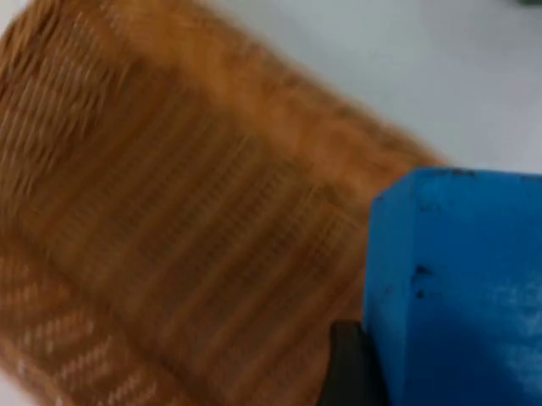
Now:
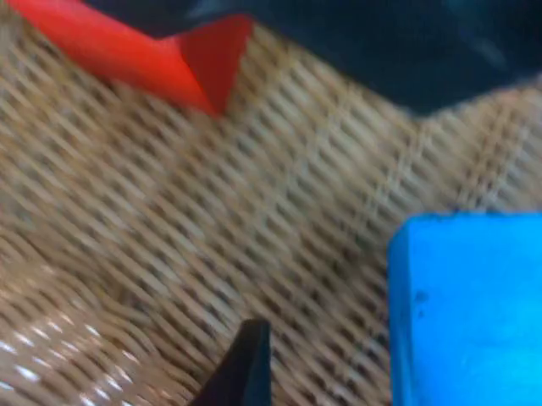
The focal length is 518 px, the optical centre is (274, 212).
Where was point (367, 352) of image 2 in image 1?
on the gripper
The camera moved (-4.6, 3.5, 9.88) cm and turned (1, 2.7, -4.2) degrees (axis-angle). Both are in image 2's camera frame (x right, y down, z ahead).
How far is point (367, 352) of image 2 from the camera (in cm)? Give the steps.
Same point in image 1: it moves with the camera, so can't triangulate
Depth by eye ≈ 9.8 cm
